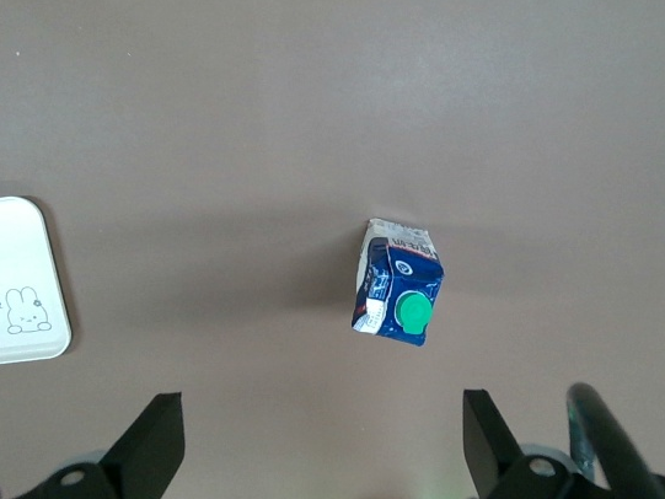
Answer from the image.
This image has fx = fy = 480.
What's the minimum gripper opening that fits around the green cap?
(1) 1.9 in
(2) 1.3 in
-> 2
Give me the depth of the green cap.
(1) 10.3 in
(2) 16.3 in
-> 2
